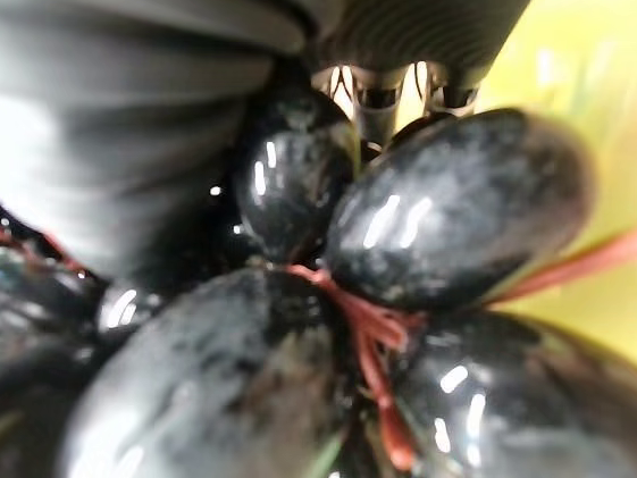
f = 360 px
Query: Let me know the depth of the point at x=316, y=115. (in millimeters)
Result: Its depth is about 65 millimeters.
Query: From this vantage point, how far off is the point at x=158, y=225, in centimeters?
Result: 6.5 centimeters.
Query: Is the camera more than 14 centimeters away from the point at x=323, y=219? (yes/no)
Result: no
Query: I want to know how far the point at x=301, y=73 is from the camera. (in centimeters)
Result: Around 6.9 centimeters.
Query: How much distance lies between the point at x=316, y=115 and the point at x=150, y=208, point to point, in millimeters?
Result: approx 33 millimeters
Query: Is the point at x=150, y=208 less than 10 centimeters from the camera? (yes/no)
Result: yes
